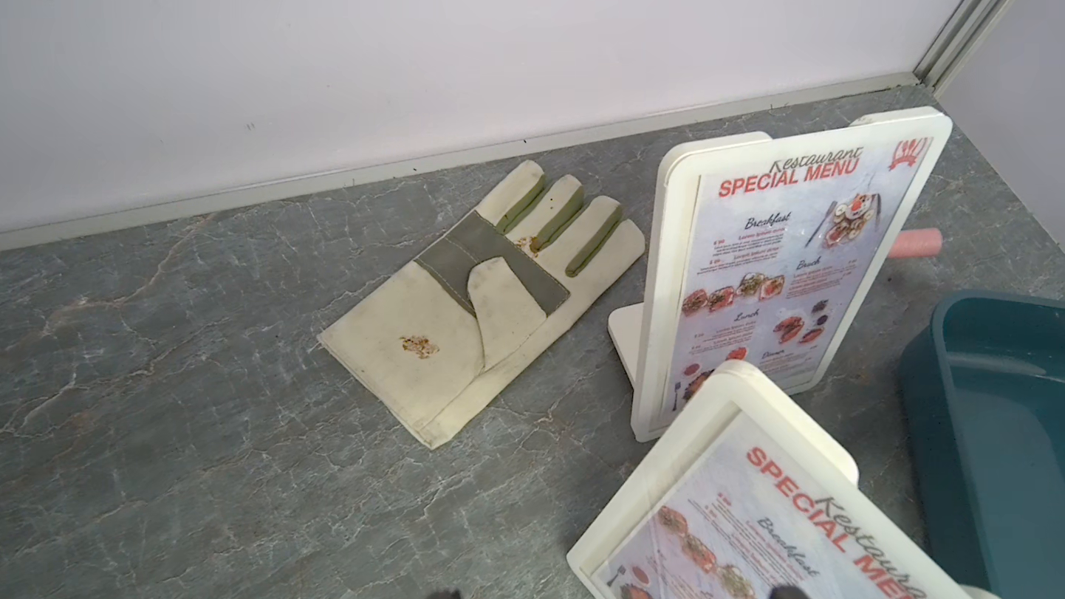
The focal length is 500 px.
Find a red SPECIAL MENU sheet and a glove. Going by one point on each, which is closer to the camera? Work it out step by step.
Red SPECIAL MENU sheet: at (748, 529), depth ≈ 19.5 cm
Glove: at (443, 335), depth ≈ 39.9 cm
Compare the depths: 19.5 < 39.9
Closer to the camera: red SPECIAL MENU sheet
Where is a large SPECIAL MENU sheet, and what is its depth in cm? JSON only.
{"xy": [792, 221], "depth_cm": 27.7}
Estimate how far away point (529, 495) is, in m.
0.358
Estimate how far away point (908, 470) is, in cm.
40.7
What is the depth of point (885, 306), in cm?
47.9
